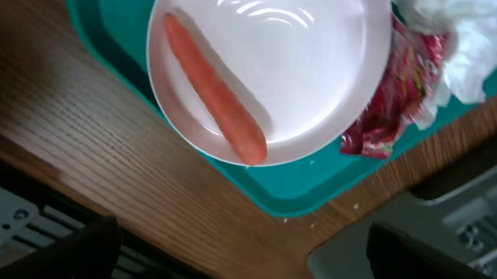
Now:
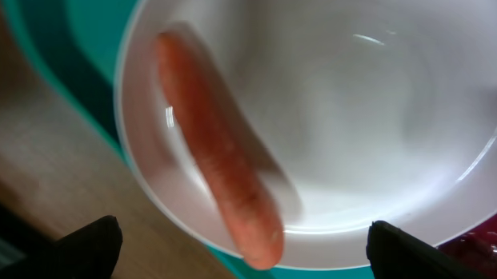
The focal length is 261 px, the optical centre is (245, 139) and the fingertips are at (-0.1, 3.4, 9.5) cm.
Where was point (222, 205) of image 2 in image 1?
[222, 118]
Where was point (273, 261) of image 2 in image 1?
[261, 155]
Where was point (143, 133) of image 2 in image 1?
[161, 83]
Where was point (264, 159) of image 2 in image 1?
[243, 93]
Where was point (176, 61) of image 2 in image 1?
[178, 29]
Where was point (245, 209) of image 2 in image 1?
[236, 117]
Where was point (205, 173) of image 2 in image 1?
[207, 99]
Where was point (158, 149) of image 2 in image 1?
[170, 95]
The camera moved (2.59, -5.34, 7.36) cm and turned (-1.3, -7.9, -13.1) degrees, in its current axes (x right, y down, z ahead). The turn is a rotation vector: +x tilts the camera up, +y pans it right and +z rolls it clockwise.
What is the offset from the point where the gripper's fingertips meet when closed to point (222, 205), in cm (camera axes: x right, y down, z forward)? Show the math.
Same point in image 1: (222, 118)
Lens distortion: small
Corrected for the turn = (222, 118) rotated by (1.3, 7.9, 13.1) degrees = (264, 112)
Parallax in y = 112 - 205 = -93 px
Pixels from centre = 112 - 139 = -27 px
Depth = (focal length * move down - pixels from centre * move ahead) / parallax = (261 * (-5.34) - (-27) * 7.36) / (-93) = (-1393.74 - (-198.72)) / (-93) = -1195.02 / (-93) = 12.8 cm
Right of the camera = (x - centre x) * depth / focal length = (222 - 245) * 12.8 / 261 = -1.1 cm
Down from the camera = (y - centre y) * depth / focal length = (205 - 139) * 12.8 / 261 = 3.2 cm
From the fingertips = (right, down, depth) - fingertips = (-1.1, 3.2, 12.8) - (-0.1, 3.4, 9.5) = (-1.0, -0.2, 3.3) cm
If I closed now, would that point be between the fingertips? no
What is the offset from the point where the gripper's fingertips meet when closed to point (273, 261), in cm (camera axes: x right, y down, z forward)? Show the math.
Same point in image 1: (261, 155)
Lens distortion: small
Corrected for the turn = (261, 155) rotated by (1.3, 7.9, 13.1) degrees = (294, 157)
Parallax in y = 157 - 261 = -104 px
Pixels from centre = 157 - 139 = 18 px
Depth = (focal length * move down - pixels from centre * move ahead) / parallax = (261 * (-5.34) - 18 * 7.36) / (-104) = (-1393.74 - 132.48) / (-104) = -1526.22 / (-104) = 14.7 cm
Right of the camera = (x - centre x) * depth / focal length = (273 - 245) * 14.7 / 261 = 1.6 cm
Down from the camera = (y - centre y) * depth / focal length = (261 - 139) * 14.7 / 261 = 6.9 cm
From the fingertips = (right, down, depth) - fingertips = (1.6, 6.9, 14.7) - (-0.1, 3.4, 9.5) = (1.7, 3.5, 5.2) cm
If I closed now, would that point be between the fingertips? no
